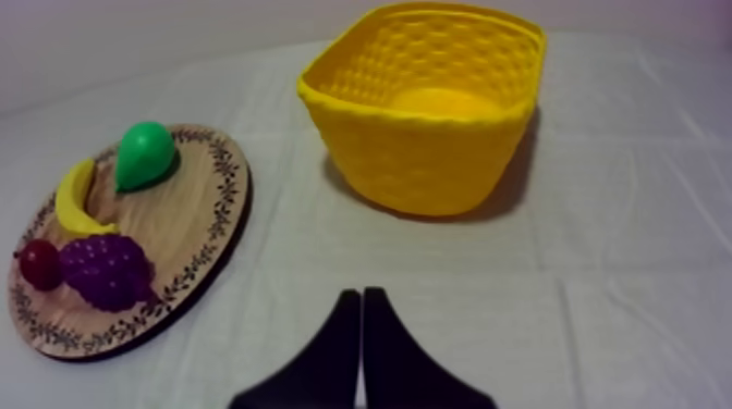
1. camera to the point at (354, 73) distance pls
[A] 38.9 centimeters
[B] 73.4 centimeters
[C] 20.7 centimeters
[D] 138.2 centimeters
A
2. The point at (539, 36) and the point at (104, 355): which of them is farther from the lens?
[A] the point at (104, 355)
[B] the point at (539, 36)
B
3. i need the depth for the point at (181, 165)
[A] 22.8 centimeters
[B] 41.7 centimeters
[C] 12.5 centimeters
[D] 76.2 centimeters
B
